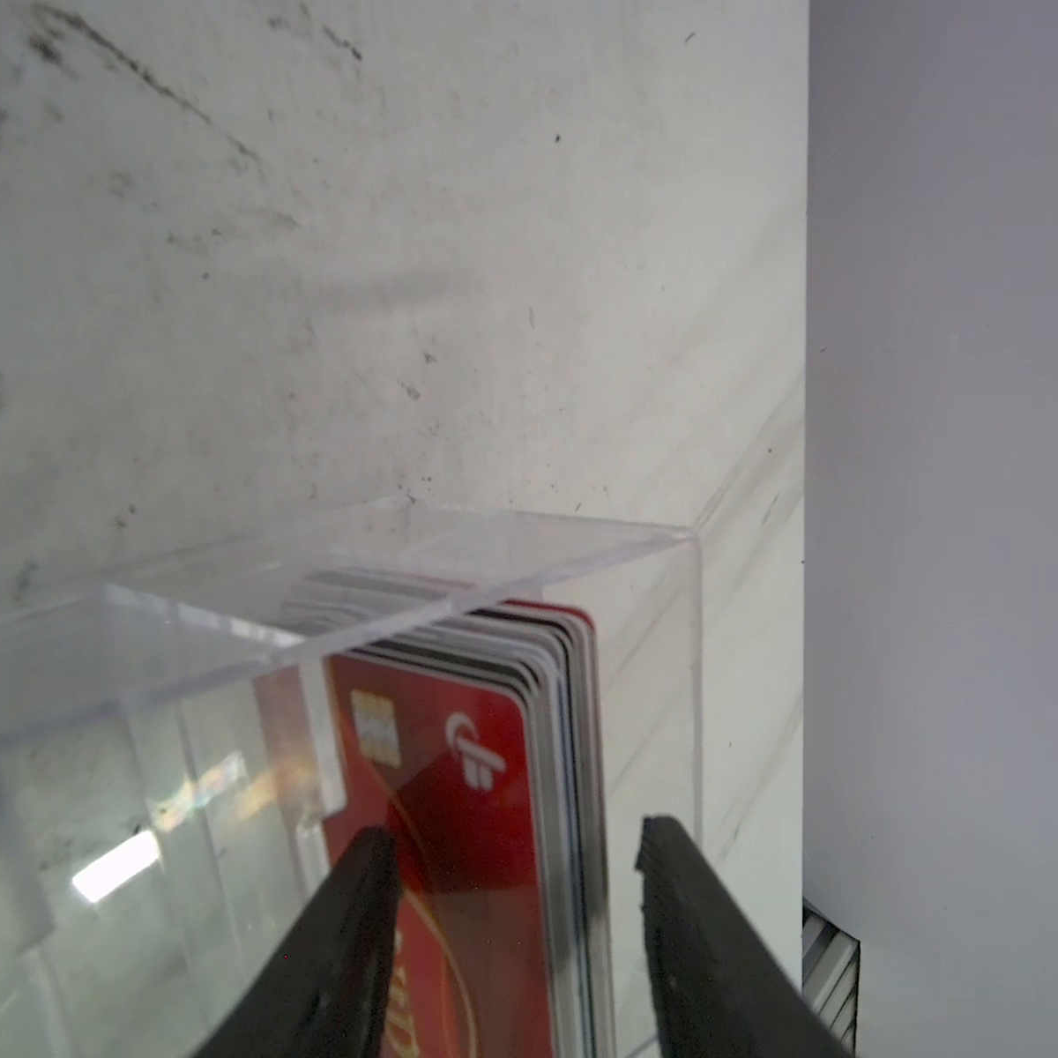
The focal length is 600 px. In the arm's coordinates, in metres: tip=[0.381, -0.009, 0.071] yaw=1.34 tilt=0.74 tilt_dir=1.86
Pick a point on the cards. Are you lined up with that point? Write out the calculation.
Cards: at (465, 778)
Going straight down, the gripper lands at: (516, 857)
Error right in the image ≈ -0.006 m
Error up in the image ≈ 0.013 m
Image right, in the arm's axes = (cos(yaw), sin(yaw)) = (cos(1.34), sin(1.34)) = (0.229, 0.973)
Image up, in the arm's axes = (-sin(yaw), cos(yaw)) = (-0.973, 0.229)
Move = error right × image right + error up × image up = -0.006 × (0.229, 0.973) + 0.013 × (-0.973, 0.229) = (-0.014, -0.003) m
Goal = tip + move = (0.381, -0.009) + (-0.014, -0.003) = (0.367, -0.012) m
Distance to move = √((-0.014)² + (-0.003)²) = 0.014 m
Lined up (within 0.02 m)? 0.014 < 0.02, so yes
